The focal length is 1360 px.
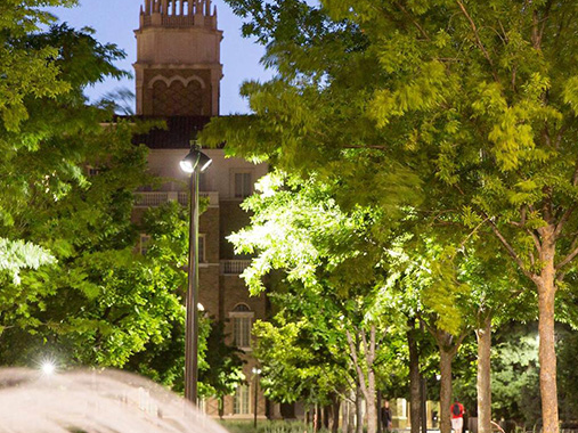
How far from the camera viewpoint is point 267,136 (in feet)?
64.2

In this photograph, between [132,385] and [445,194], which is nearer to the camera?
[445,194]

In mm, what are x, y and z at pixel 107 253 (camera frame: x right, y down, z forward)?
(-4631, 946, 34554)

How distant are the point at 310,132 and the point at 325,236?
605cm

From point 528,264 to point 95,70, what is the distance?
34.8 feet

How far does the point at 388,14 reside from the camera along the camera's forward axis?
1844 centimetres

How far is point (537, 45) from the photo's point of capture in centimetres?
1835

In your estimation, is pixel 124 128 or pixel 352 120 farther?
pixel 124 128

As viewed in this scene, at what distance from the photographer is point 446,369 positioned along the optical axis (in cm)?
2899

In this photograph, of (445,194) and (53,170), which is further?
(53,170)

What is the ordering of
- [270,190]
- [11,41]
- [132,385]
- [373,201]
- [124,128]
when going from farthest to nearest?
[132,385]
[124,128]
[270,190]
[11,41]
[373,201]

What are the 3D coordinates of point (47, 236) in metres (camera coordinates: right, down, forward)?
(-5.52, 0.46, 30.86)

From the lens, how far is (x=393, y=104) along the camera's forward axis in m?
17.0

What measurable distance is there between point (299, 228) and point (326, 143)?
28.1 ft

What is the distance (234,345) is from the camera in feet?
244

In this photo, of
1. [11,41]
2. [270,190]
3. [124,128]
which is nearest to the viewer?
[11,41]

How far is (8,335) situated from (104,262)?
16859 millimetres

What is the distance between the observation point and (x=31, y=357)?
48.6 m

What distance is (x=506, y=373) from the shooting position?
65.7m

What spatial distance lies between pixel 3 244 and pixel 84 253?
9548mm

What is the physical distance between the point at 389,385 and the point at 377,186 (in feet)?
137

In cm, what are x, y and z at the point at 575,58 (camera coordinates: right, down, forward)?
(367, -203, 1750)

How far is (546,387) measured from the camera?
1821 cm
